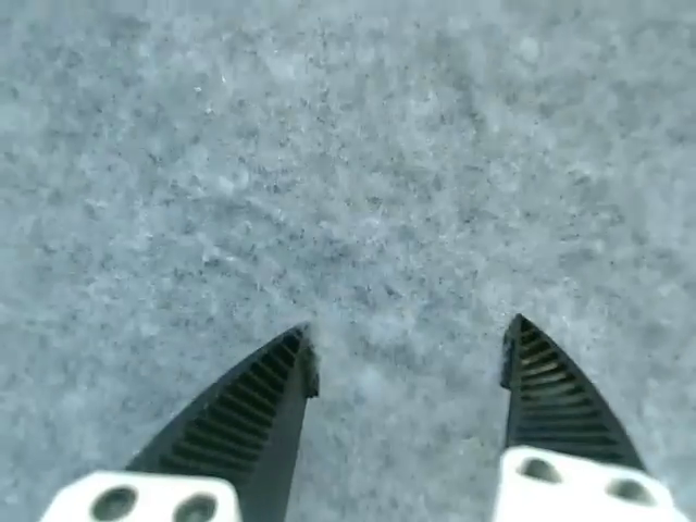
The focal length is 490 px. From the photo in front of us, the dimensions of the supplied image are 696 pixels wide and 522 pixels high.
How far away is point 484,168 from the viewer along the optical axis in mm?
134

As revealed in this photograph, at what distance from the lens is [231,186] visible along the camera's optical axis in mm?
134

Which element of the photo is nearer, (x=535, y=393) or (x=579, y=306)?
(x=535, y=393)

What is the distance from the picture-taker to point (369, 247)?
0.435 ft

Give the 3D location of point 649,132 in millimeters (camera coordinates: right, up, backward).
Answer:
(83, 35, -135)

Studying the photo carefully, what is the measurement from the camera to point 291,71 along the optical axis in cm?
13.6

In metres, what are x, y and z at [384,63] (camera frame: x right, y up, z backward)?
(0.010, 0.054, -0.136)

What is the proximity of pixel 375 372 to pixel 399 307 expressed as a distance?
0.018 meters

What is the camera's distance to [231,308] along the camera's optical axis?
0.132 m

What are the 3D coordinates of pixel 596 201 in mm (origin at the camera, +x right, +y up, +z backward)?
(68, 16, -134)

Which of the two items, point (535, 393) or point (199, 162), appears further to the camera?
point (199, 162)

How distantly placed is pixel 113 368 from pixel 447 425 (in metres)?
0.090

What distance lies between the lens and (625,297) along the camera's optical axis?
0.132 metres

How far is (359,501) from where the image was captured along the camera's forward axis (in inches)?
5.08

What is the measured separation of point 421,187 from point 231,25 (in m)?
0.069

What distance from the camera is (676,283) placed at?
0.434 ft

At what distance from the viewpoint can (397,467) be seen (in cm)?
13.0

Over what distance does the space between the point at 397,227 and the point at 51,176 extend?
95mm

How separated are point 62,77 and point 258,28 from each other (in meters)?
0.056

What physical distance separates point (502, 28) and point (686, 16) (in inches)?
2.06
